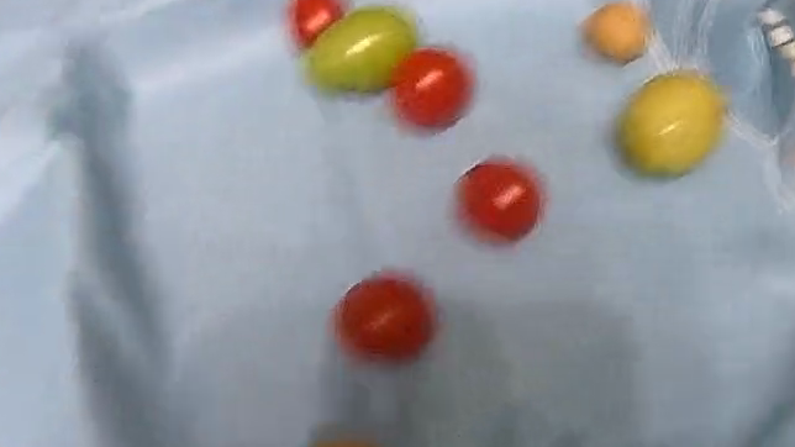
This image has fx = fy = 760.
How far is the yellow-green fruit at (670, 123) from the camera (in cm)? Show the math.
Physical span: about 3.3 cm
Edge pixels: (638, 91), (705, 157)
Span in pixels = sqrt((705 - 638)^2 + (157 - 91)^2) = 94 px
Depth = focal length * physical span / span in pixels = 760 * 3.3 / 94 = 26.7 cm
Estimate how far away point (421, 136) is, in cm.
27.8
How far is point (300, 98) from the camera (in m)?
0.286
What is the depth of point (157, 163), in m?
0.263
